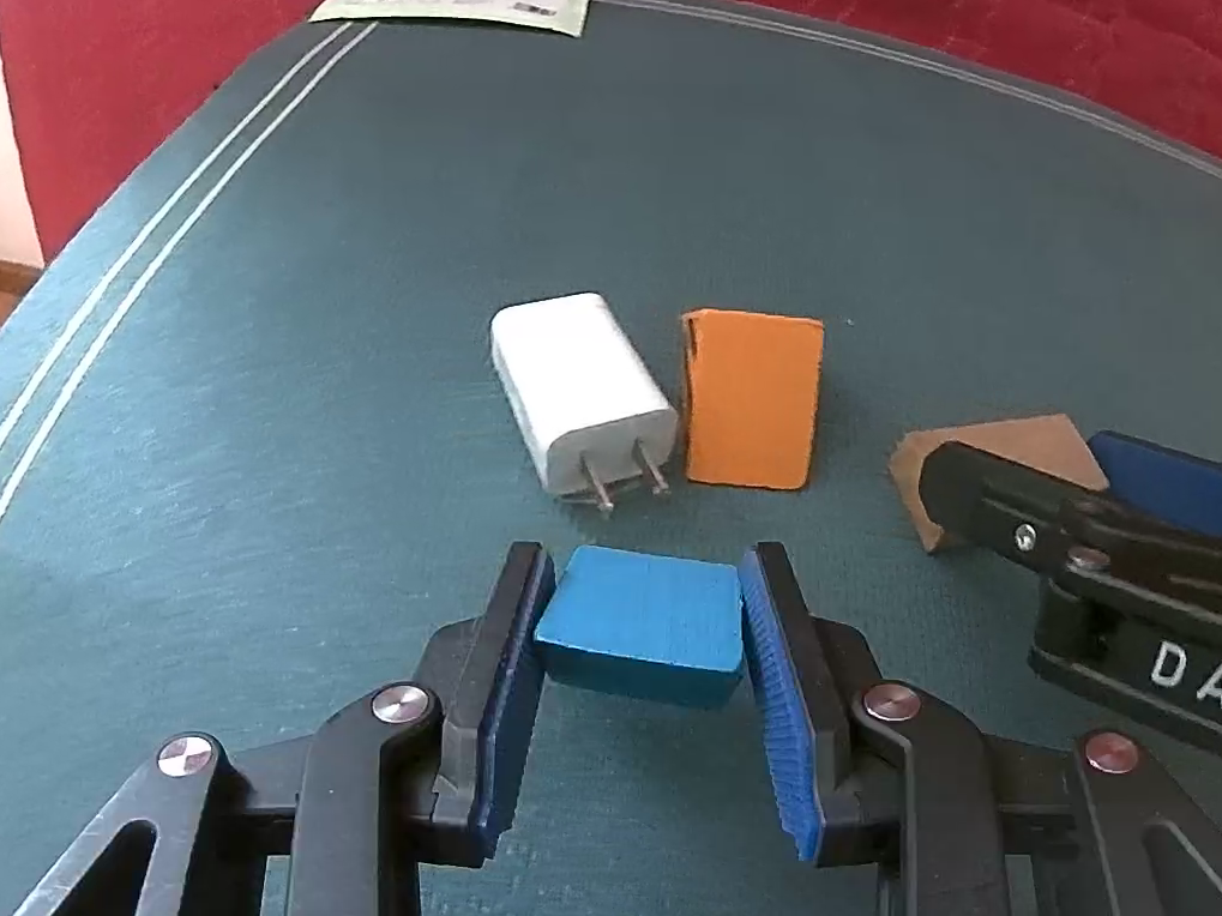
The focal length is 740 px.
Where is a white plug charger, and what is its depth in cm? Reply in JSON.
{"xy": [579, 392], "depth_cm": 15.5}
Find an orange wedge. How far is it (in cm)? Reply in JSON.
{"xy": [754, 398], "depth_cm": 17.1}
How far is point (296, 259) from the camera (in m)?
0.20
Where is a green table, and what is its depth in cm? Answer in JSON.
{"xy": [888, 202], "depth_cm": 27.7}
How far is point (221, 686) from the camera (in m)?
0.12
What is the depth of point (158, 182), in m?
0.22
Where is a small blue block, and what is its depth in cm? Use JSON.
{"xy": [638, 625], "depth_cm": 9.8}
